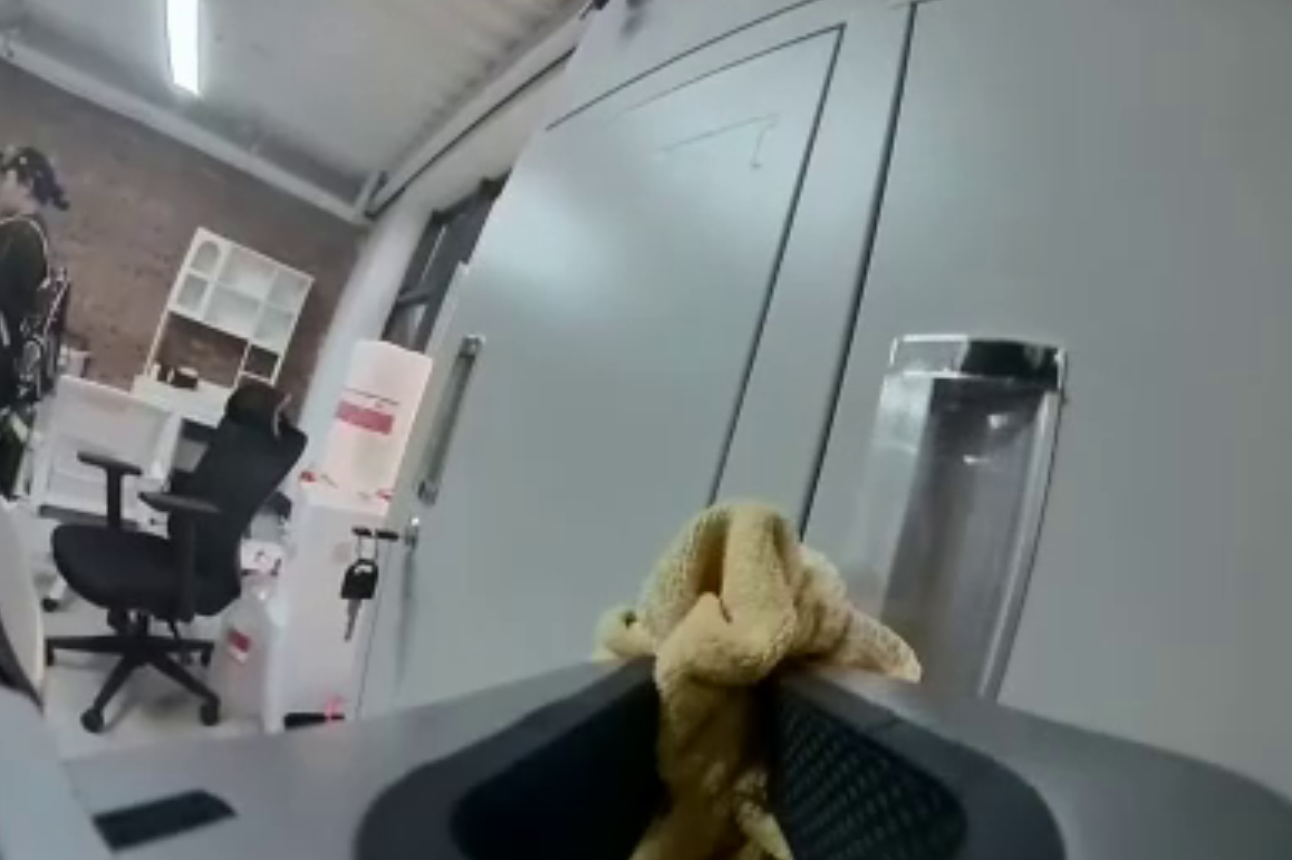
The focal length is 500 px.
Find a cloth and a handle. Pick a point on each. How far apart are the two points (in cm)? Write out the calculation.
Cloth: at (721, 724), depth ≈ 10.4 cm
Handle: at (962, 503), depth ≈ 10.8 cm
Offset in the image plane ≈ 7.4 cm
Depth offset = 10.8 − 10.4 = 0.4 cm
Total distance = √(offset in the image plane² + depth offset²) = √(7.4² + 0.4²) = 7.4 cm
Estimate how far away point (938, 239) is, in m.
0.129
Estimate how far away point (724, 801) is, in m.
0.103
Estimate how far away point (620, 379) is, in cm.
19.6
